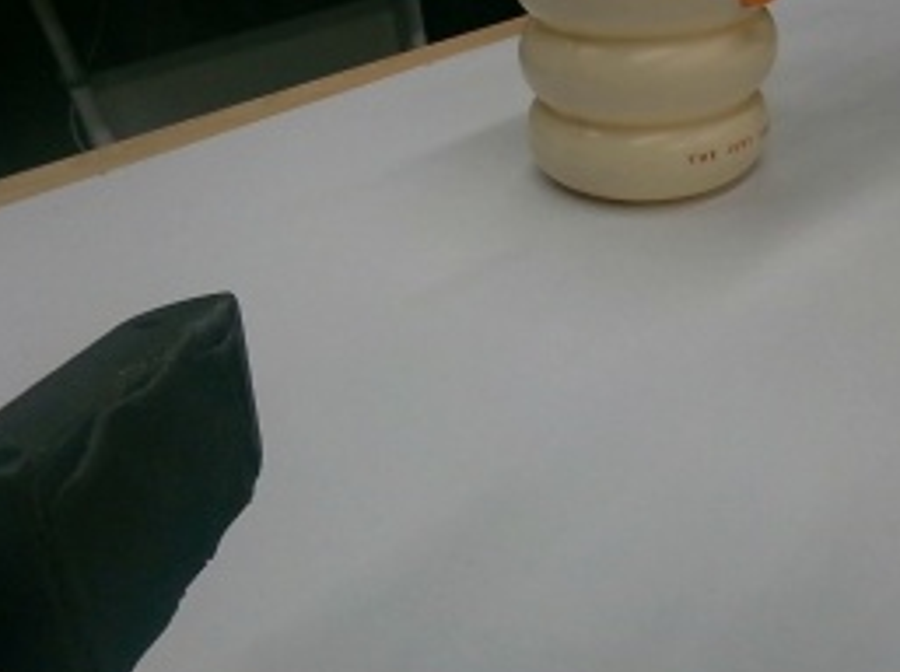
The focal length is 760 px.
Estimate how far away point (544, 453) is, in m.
0.207
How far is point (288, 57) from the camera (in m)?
1.783
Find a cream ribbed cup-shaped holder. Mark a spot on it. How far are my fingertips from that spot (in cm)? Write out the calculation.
Where the fingertips would meet: at (621, 374), depth ≈ 11.2 cm
Cream ribbed cup-shaped holder: at (649, 36), depth ≈ 27.1 cm
Forward = object depth - fingertip depth = 27.1 - 11.2 = 15.9 cm
Right of the fingertips ≈ 2.4 cm
Down from the fingertips ≈ -11.8 cm
Straight-line distance = sqrt(forward^2 + right^2 + down^2) = sqrt(15.9^2 + 2.4^2 + (-11.8)^2) = 19.9 cm
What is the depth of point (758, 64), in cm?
28.5
